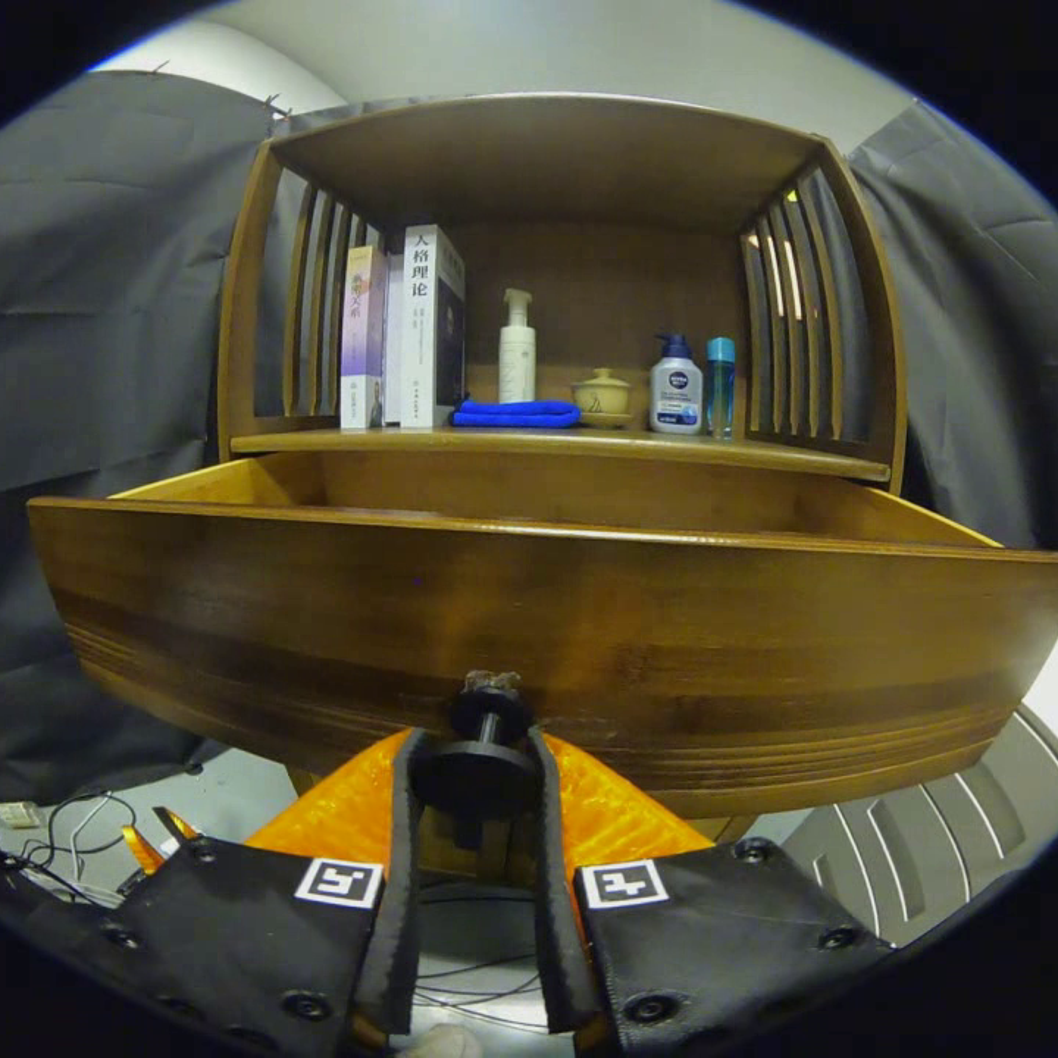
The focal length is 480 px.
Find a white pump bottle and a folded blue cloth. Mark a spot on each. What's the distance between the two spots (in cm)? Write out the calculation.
White pump bottle: pixel (517, 348), depth ~ 51.9 cm
Folded blue cloth: pixel (517, 415), depth ~ 49.0 cm
Offset across the image ~ 10.7 cm
Depth offset = 51.9 - 49.0 = 2.9 cm
Straight-line distance = sqrt(offset across the image**2 + depth offset**2) = sqrt(10.7**2 + 2.9**2) = 11.1 cm
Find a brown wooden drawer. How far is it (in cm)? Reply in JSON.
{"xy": [551, 634], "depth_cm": 15.4}
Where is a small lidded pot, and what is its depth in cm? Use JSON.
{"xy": [600, 398], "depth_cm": 52.8}
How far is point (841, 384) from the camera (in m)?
0.331
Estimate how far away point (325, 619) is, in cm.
16.3
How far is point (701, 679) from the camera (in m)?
0.154
